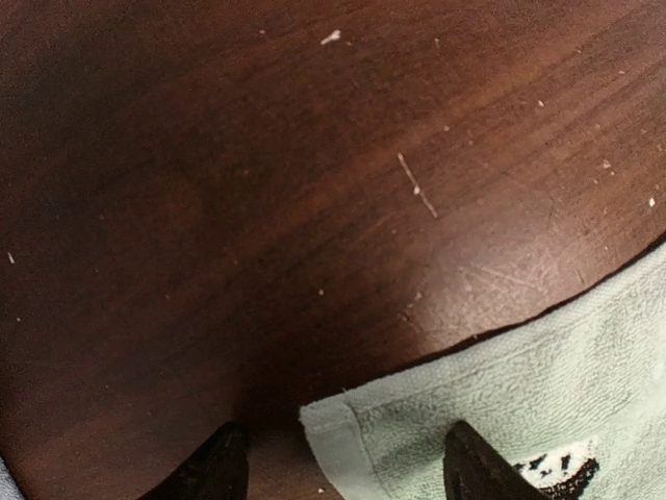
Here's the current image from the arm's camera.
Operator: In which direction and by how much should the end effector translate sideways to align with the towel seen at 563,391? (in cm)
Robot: 7cm to the right
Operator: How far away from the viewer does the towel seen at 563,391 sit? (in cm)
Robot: Roughly 9cm
